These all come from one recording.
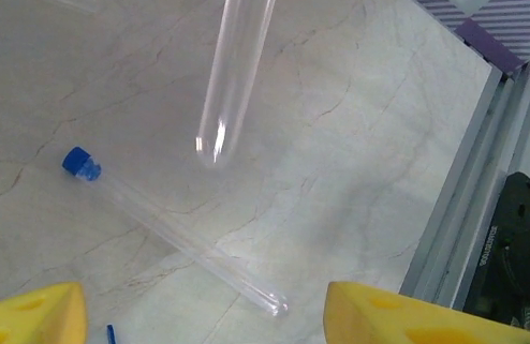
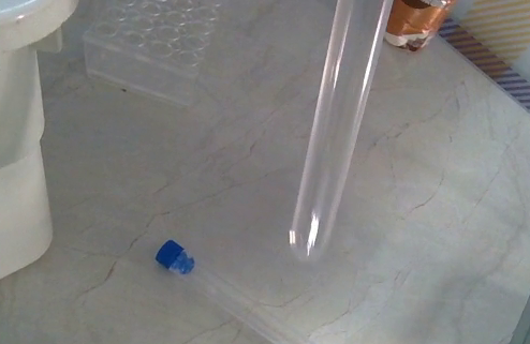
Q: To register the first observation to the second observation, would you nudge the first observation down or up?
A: down
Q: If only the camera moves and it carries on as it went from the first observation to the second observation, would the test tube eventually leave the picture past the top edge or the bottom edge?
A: the bottom edge
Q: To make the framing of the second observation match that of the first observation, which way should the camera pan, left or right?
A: right
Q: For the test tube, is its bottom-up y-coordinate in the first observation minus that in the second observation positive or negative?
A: positive
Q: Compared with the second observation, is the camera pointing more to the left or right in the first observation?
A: right
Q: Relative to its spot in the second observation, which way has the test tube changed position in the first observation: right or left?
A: left
